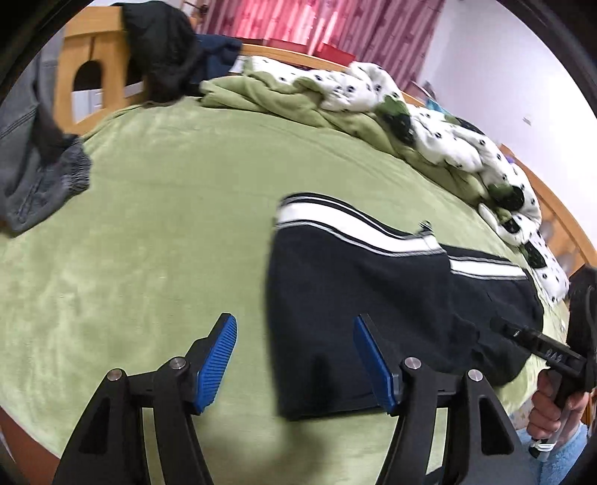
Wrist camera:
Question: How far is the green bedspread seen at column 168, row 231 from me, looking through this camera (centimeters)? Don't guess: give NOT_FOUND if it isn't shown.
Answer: 23.9 cm

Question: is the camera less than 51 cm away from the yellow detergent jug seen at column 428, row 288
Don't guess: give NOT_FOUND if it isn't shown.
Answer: NOT_FOUND

